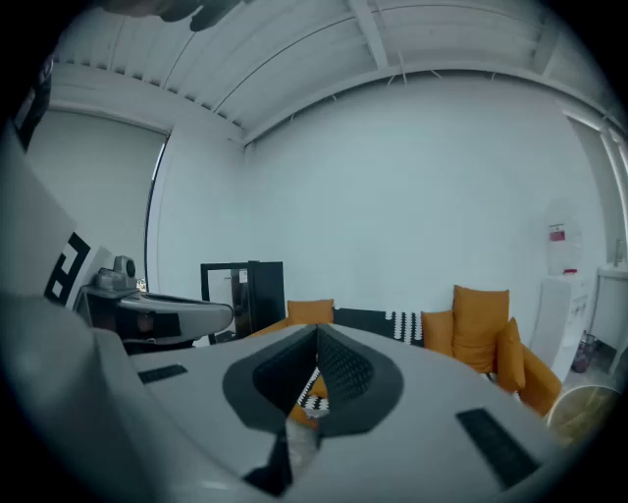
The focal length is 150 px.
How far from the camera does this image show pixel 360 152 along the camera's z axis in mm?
985

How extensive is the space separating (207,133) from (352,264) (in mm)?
2092

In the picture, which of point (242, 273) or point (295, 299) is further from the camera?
point (295, 299)

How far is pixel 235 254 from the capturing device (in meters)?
1.58

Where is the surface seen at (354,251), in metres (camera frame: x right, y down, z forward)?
(0.264, -0.017, 1.018)

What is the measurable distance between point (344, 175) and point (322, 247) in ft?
1.92

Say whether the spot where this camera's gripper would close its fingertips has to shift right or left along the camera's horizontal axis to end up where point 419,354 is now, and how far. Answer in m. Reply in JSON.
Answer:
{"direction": "right", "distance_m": 0.059}

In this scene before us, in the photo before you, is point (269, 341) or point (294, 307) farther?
point (294, 307)

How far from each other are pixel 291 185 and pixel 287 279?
88.0 cm

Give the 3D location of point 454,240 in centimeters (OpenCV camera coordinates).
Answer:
(81.9, -7.9, 69.3)

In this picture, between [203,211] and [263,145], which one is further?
[263,145]

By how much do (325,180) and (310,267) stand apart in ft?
2.38

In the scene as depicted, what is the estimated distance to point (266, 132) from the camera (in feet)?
5.00

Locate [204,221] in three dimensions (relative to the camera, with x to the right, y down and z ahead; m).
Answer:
(-1.134, -0.323, 1.272)

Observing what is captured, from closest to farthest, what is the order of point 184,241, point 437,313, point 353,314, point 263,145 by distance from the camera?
point 437,313 < point 353,314 < point 184,241 < point 263,145

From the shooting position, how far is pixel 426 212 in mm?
780

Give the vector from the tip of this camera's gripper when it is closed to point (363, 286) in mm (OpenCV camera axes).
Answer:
(326, 173, 873)

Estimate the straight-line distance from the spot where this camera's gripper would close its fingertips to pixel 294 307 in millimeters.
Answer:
1052

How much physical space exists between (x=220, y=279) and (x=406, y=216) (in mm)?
1274

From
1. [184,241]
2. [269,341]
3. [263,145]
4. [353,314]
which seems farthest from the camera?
[263,145]

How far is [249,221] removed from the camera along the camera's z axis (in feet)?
5.29

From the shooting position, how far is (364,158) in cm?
97.3

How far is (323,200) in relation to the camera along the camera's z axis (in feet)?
3.75

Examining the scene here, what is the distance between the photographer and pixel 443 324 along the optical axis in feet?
1.97

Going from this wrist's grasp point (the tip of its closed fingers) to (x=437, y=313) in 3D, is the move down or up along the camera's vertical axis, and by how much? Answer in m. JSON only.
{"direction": "down", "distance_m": 0.277}

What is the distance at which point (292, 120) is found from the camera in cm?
133.7

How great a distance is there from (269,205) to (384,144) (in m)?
1.17
